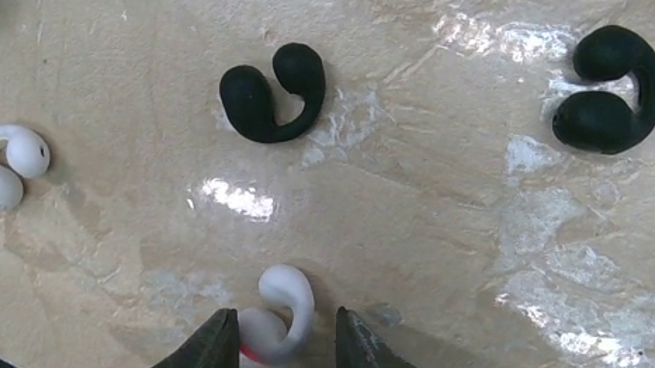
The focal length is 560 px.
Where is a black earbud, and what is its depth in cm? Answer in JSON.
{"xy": [593, 121], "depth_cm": 11.8}
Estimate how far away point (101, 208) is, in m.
0.170
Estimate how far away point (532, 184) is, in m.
0.136
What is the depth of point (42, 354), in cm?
18.8
